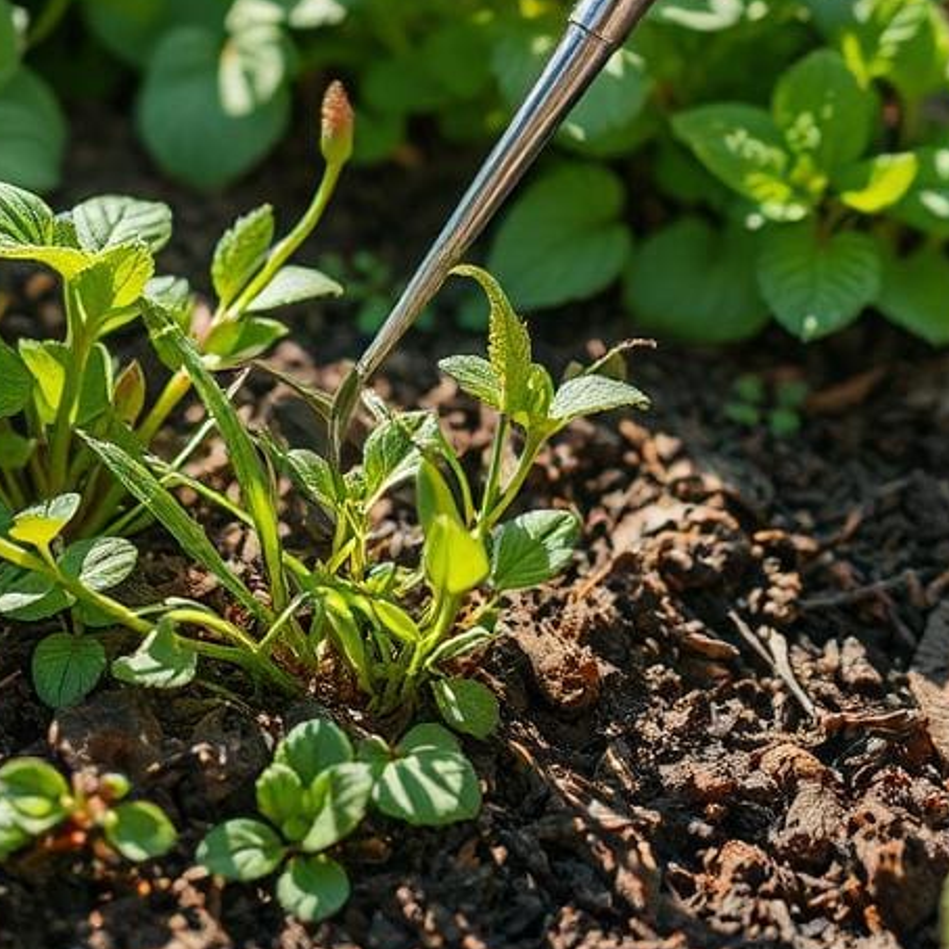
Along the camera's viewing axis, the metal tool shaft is 691 millimetres out.
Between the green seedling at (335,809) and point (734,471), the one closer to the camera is the green seedling at (335,809).
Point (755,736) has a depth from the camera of 714 millimetres.
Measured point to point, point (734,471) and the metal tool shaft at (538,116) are 151 millimetres apart.
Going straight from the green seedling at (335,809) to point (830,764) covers 137 millimetres.
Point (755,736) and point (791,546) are 73 millimetres apart.
